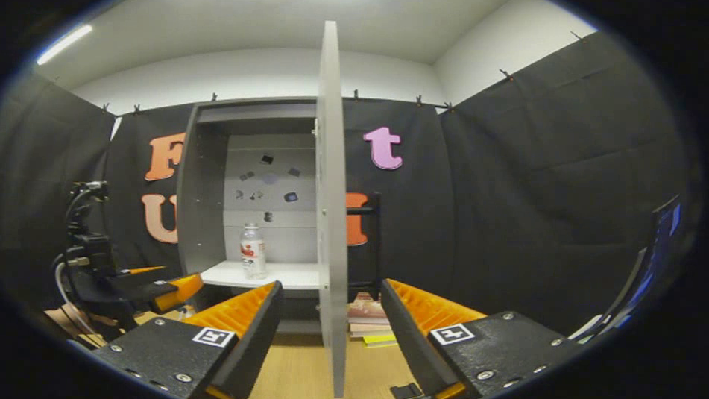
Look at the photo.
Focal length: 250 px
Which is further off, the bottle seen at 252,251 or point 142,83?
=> point 142,83
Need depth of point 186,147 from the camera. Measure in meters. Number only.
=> 0.240
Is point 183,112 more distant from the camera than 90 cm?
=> No.
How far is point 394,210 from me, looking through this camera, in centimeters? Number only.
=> 56.3
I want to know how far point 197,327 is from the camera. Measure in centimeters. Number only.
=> 6.1
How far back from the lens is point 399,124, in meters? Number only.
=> 0.571
